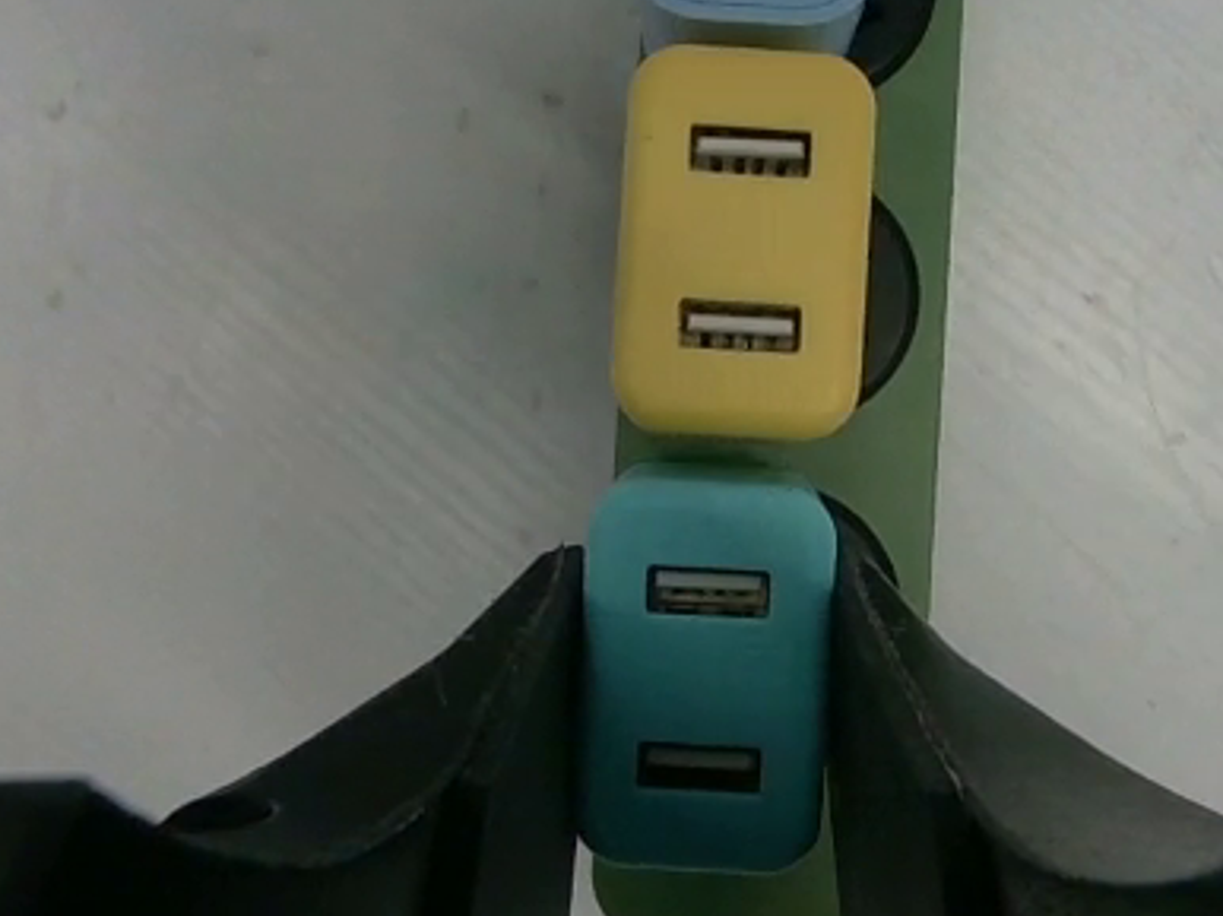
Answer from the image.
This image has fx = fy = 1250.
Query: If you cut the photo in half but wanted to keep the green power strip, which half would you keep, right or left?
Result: right
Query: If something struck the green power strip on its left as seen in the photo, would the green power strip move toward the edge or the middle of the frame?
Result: the edge
